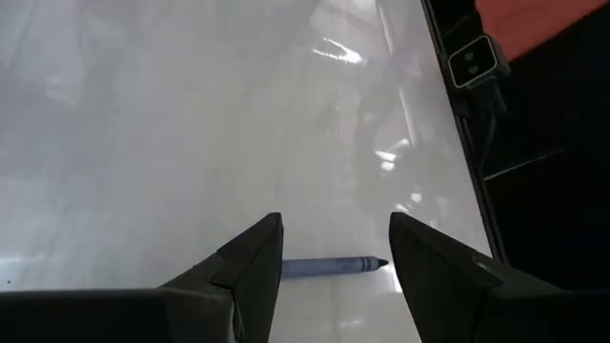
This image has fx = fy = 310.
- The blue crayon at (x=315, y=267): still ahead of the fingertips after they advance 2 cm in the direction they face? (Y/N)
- Y
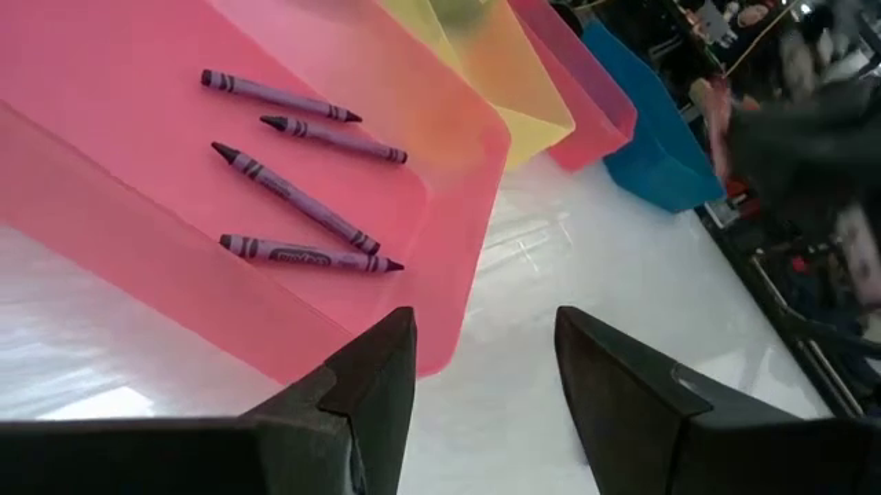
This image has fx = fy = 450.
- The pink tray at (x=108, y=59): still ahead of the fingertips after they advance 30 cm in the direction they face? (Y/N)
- N
